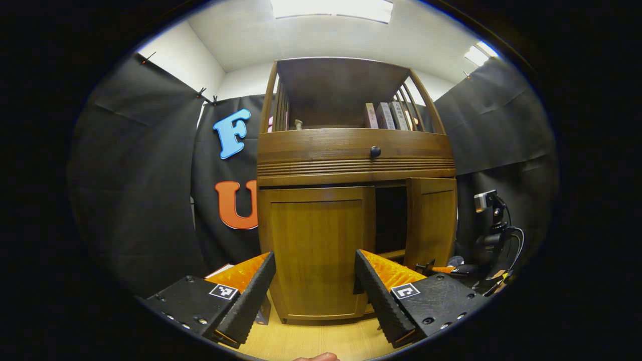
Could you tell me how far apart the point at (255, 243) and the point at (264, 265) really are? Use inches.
27.1
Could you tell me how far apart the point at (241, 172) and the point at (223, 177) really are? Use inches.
3.9
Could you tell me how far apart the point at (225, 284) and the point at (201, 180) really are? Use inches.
31.8
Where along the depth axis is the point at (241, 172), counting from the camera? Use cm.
69.4
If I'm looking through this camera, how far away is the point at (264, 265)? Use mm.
108
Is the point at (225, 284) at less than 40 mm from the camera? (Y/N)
N
